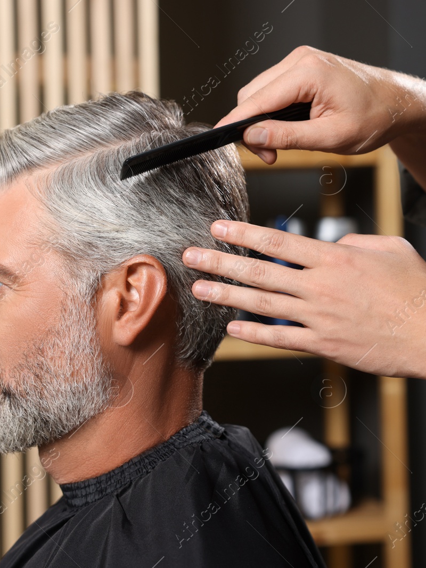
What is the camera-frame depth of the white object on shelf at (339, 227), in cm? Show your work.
Opposite edges: (316, 229), (358, 229)
Actual size across the line of sight ≈ 13.1 cm
Apparent size = 358 - 316 = 42 px
Focal length ≈ 670 px
Distance = focal length · actual size / apparent size = 670 · 13.1 / 42 = 209.0 cm
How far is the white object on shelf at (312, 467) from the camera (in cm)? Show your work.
Opposite edges: (282, 427), (337, 513)
Actual size across the line of sight ≈ 32.3 cm
Apparent size = √((337 - 282)² + (513 - 427)²) = 102 px
Distance = focal length · actual size / apparent size = 670 · 32.3 / 102 = 212.2 cm
